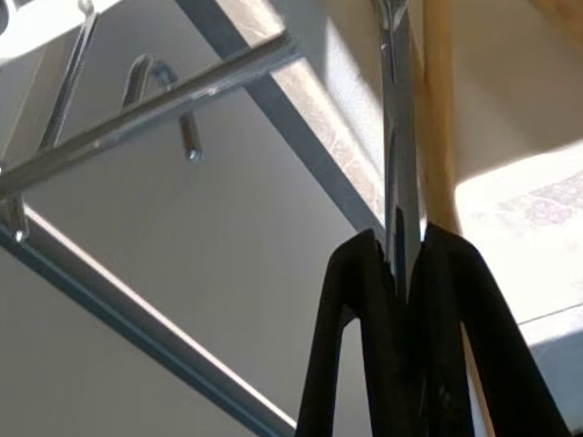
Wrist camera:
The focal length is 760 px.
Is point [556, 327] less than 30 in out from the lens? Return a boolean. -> false
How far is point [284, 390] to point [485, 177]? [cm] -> 49.0 cm
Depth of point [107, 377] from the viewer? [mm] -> 470 mm
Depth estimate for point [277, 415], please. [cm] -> 62.5 cm
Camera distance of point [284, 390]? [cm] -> 65.0 cm
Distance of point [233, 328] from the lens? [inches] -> 24.2 in
